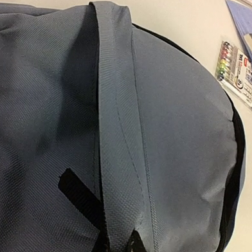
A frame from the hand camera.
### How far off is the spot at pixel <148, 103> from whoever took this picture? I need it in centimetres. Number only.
19

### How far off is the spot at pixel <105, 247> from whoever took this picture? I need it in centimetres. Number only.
8

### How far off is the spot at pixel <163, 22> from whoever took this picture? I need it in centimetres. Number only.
34

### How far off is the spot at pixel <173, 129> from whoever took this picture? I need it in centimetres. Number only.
19

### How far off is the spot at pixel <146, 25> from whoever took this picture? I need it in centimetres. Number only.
32

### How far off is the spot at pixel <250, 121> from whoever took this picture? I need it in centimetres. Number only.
39

